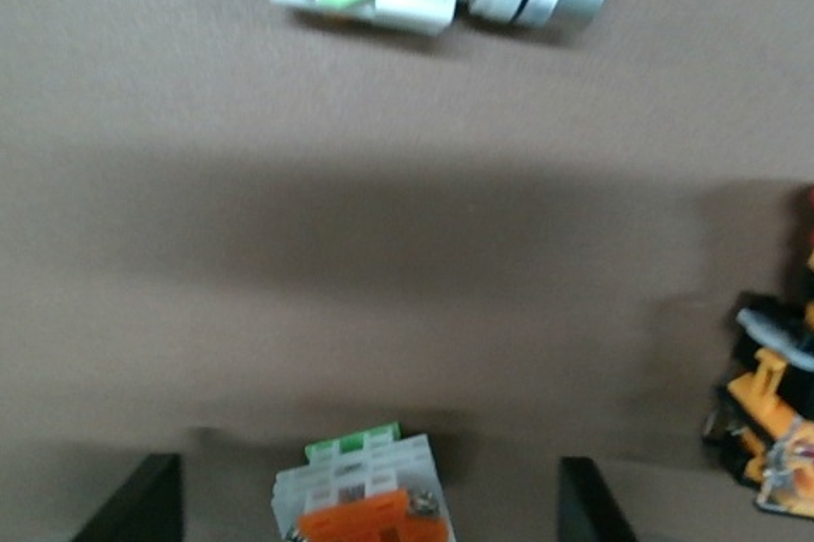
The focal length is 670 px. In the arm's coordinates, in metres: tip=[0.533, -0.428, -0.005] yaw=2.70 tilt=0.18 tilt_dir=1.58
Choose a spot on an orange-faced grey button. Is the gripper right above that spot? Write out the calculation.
Orange-faced grey button: pixel (365, 537)
Going straight down, the gripper lands at: (371, 473)
Gap right in the image ≈ -0.002 m
Gap up in the image ≈ -0.001 m
Image right, in the arm's axes = (cos(yaw), sin(yaw)) = (cos(2.70), sin(2.70)) = (-0.904, 0.427)
Image up, in the arm's axes = (-sin(yaw), cos(yaw)) = (-0.427, -0.904)
Move = gap right × image right + gap up × image up = -0.002 × (-0.904, 0.427) + (-0.001) × (-0.427, -0.904) = (0.002, 0.000) m
Goal = tip + move = (0.533, -0.428) + (0.002, 0.000) = (0.535, -0.428) m
Distance to move = √(0.002² + 0.000²) = 0.002 m
Lined up (within 0.02 m)? 0.002 < 0.02, so yes
